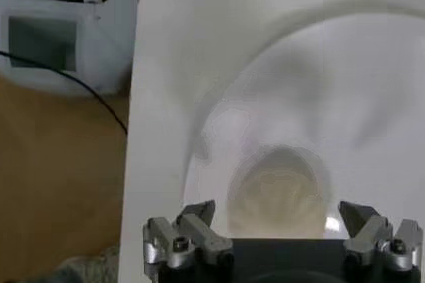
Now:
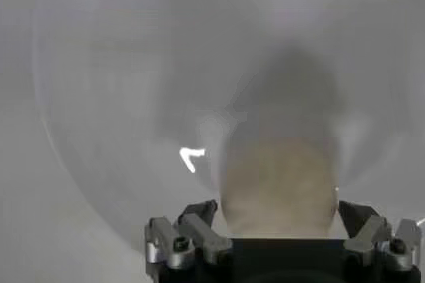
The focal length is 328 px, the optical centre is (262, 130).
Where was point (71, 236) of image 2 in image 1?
out of view
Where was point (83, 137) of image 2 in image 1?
hidden
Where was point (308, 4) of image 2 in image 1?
[395, 156]
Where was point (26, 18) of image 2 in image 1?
[169, 159]
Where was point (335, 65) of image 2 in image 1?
[416, 204]
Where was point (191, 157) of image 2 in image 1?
hidden
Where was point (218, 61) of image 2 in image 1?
[321, 199]
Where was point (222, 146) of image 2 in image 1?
hidden
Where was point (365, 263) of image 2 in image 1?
on the gripper
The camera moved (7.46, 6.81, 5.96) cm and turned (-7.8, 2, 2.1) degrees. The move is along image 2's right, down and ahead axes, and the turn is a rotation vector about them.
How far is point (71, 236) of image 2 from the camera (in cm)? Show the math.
Match in image 1: out of view, so can't triangulate
Depth ~ 24.8 cm
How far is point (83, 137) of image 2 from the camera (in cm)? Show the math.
Match in image 1: hidden, so can't triangulate
Depth ~ 22.4 cm
